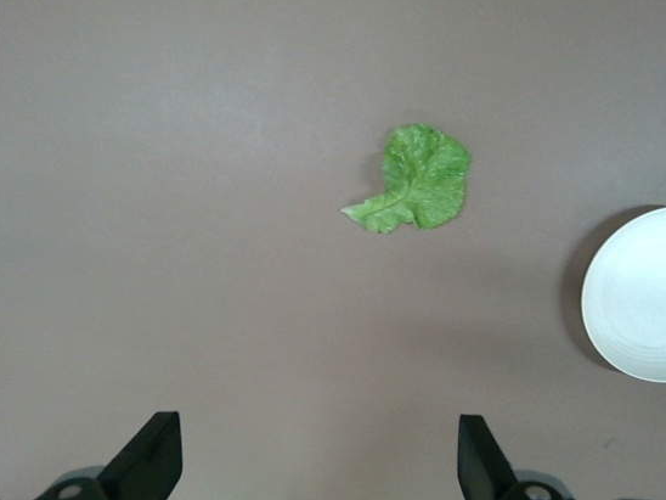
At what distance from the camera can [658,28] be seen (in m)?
0.551

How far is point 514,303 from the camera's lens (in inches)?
24.14

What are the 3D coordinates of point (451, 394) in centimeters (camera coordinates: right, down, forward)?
(16.4, 20.0, 63.9)

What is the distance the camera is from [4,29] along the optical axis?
624 mm

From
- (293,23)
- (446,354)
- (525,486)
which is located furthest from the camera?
(446,354)

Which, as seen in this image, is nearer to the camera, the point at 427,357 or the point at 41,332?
the point at 427,357

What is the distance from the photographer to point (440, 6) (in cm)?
57.2

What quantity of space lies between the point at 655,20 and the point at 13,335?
941 millimetres

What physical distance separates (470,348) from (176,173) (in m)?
0.457

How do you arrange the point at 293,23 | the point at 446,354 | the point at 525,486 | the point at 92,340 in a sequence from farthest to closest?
the point at 92,340 > the point at 446,354 > the point at 293,23 > the point at 525,486

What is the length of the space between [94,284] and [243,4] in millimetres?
422

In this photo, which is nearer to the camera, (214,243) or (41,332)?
(214,243)

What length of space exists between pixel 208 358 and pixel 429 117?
441 millimetres

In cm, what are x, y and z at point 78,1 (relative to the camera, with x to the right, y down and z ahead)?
(-32.2, -31.3, 61.1)

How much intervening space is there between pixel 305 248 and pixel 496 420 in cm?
35.5

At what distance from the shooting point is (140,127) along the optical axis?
62.6 centimetres

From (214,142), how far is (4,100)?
0.940 feet

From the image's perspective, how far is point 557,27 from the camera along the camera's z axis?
0.562m

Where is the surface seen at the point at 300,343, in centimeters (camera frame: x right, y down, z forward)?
(-4.4, 12.9, 64.8)

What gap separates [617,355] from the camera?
23.21 inches

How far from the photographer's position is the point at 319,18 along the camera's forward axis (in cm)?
58.7

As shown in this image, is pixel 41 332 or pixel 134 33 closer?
pixel 134 33

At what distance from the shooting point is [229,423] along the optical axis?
0.675 m
